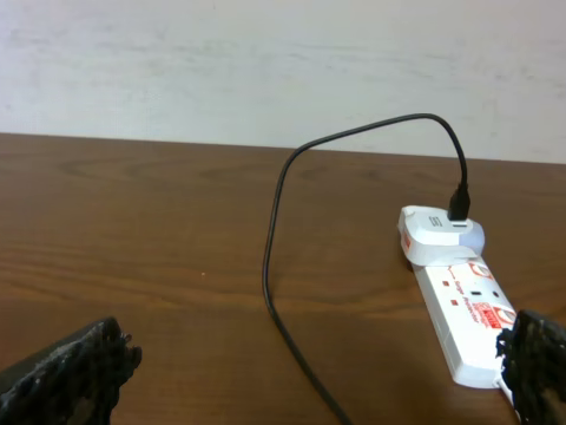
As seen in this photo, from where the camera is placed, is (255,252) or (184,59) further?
(184,59)

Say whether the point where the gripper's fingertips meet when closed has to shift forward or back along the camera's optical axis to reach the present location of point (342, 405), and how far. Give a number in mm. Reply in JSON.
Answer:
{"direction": "forward", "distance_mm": 152}

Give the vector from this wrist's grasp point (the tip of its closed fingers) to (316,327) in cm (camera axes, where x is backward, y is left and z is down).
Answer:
(-20.7, -2.1, 5.7)

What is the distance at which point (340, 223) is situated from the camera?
0.426m

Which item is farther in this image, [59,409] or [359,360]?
[359,360]

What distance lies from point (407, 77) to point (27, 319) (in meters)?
0.528

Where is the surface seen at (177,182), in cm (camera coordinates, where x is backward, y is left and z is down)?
(-50.4, 13.5, -3.9)

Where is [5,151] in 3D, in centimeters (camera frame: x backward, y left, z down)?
(-57.7, 40.1, -8.8)

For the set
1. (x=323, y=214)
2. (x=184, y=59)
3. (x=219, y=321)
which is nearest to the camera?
(x=219, y=321)

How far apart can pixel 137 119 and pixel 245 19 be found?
22.7 cm

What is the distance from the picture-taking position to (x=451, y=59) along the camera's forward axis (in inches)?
20.80

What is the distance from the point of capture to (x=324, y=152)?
59.1 centimetres

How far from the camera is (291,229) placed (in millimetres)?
417

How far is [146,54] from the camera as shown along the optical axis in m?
0.556

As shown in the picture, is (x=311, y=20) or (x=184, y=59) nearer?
(x=311, y=20)

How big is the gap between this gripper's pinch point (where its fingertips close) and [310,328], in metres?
0.215

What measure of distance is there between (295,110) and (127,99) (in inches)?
9.94

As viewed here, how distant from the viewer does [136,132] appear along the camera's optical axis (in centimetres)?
61.7

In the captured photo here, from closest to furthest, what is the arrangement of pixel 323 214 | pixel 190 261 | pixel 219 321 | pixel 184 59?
pixel 219 321, pixel 190 261, pixel 323 214, pixel 184 59

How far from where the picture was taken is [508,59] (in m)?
0.522

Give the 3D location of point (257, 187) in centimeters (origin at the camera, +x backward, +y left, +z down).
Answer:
(-49.4, 3.1, -3.3)

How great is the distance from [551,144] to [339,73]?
0.359 metres

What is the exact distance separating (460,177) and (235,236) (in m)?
0.333

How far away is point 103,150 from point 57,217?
18.2cm

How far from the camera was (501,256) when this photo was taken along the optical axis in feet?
1.253

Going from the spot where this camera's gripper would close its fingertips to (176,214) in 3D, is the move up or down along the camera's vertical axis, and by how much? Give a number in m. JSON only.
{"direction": "up", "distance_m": 0.032}

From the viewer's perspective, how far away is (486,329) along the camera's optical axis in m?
0.270
